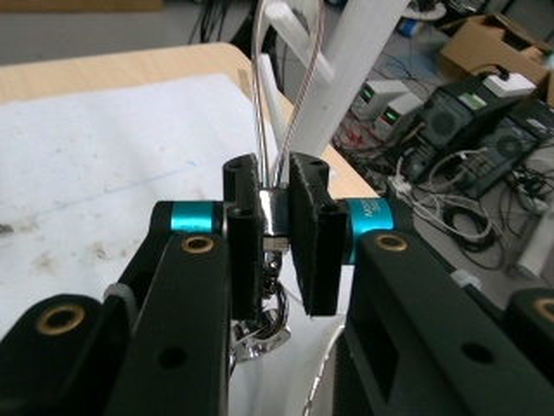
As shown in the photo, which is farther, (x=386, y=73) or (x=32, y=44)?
(x=386, y=73)

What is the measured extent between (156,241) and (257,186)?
0.031 m

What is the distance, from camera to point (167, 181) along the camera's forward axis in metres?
0.337

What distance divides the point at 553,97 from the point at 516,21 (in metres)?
0.965

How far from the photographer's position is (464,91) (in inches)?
54.58

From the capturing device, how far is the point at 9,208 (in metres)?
0.271

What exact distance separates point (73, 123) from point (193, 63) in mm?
200

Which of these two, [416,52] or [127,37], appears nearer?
[127,37]

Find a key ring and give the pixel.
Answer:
(288, 104)

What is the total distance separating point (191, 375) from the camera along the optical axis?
46mm

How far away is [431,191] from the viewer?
1534mm

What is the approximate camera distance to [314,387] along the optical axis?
7.16 inches

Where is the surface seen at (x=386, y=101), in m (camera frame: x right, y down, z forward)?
(0.469, -0.459, 1.668)

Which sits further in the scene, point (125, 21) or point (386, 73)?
point (386, 73)

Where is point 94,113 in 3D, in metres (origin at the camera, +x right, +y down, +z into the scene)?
(-0.183, -0.095, 0.360)

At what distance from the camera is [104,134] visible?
0.348m

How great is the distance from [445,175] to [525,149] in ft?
0.874

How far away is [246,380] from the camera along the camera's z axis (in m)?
0.254
